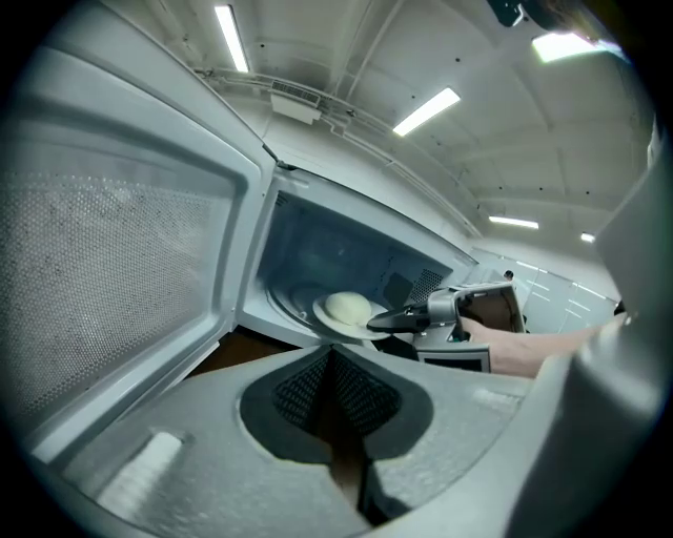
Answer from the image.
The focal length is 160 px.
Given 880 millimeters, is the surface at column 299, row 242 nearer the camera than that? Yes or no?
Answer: Yes.
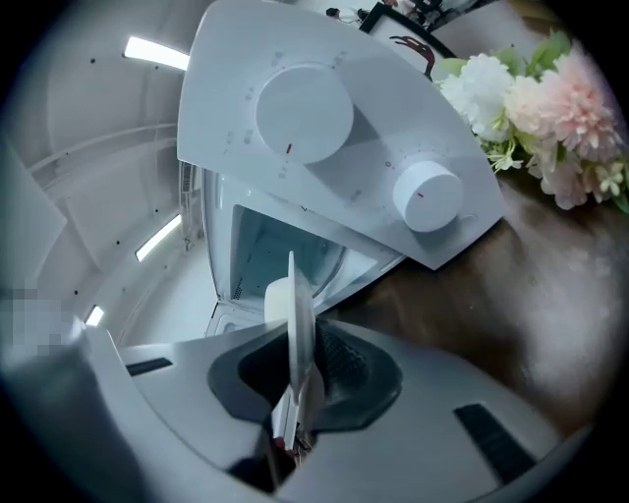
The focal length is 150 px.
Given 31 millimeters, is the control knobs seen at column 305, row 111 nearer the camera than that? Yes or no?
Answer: No.
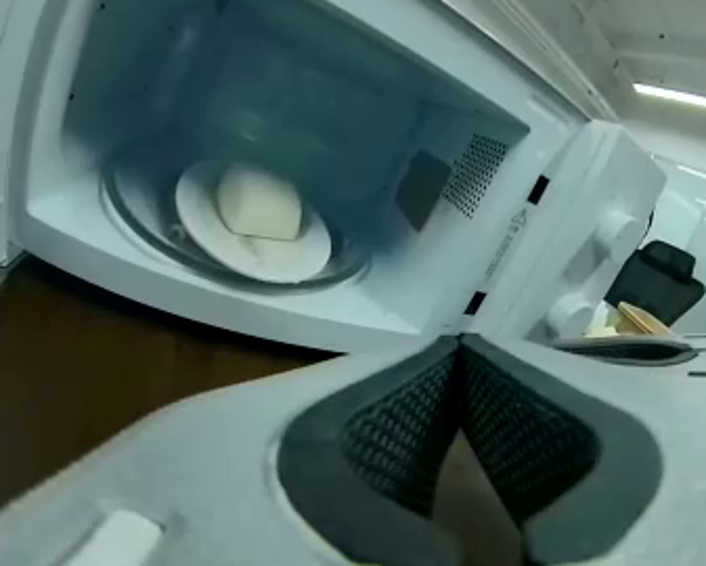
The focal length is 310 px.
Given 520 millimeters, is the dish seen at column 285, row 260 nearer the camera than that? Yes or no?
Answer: Yes.
